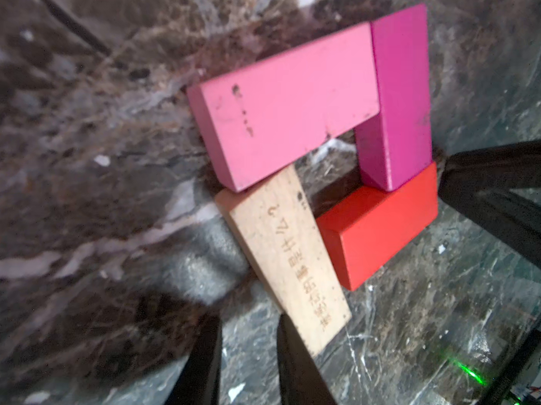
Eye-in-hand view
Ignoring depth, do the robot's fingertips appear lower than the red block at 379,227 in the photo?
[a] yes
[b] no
a
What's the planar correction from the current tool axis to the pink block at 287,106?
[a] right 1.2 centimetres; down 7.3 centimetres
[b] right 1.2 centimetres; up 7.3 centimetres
b
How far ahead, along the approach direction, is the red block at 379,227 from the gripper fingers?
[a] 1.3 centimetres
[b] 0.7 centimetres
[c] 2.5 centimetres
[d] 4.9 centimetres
c
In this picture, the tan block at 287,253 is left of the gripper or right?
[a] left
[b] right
b
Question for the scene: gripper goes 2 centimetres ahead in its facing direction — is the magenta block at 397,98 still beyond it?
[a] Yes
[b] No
a
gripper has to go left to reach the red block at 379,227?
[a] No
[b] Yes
a
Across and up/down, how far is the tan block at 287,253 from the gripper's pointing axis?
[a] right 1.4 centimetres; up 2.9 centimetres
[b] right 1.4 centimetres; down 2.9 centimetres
a
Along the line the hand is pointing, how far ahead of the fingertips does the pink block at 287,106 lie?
1.3 centimetres
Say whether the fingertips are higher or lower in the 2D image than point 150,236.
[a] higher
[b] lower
b
